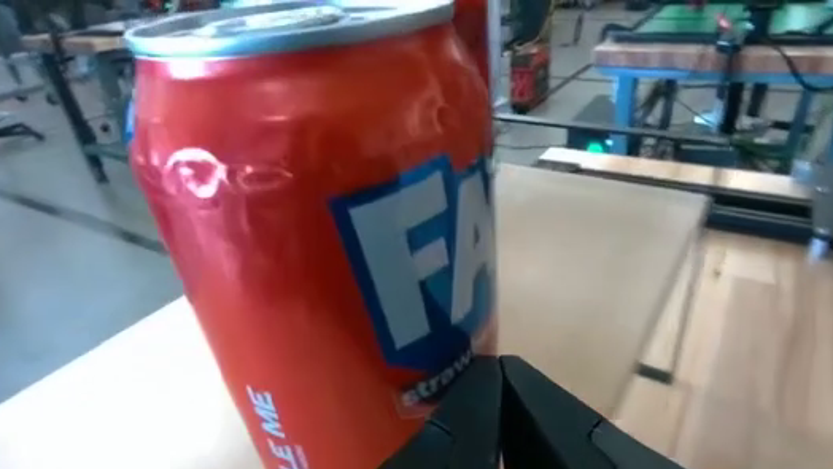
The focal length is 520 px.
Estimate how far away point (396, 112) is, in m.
0.08
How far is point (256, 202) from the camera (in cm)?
7.9
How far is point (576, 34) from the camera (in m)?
4.77
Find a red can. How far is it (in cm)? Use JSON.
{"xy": [313, 121], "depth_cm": 7.6}
